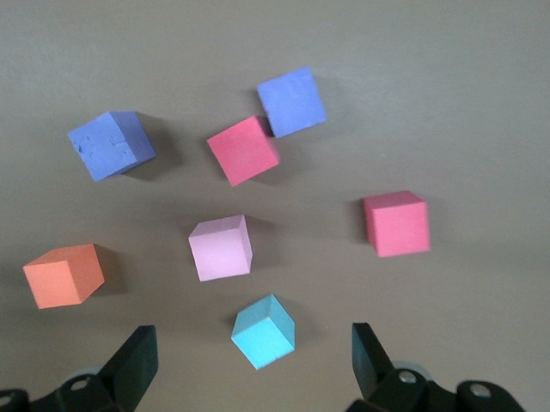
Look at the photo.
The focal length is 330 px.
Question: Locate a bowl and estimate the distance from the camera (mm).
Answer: I can't answer that: there isn't a bowl in the photo.

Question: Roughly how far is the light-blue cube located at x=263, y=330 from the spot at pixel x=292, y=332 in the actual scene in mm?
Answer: approx. 54 mm

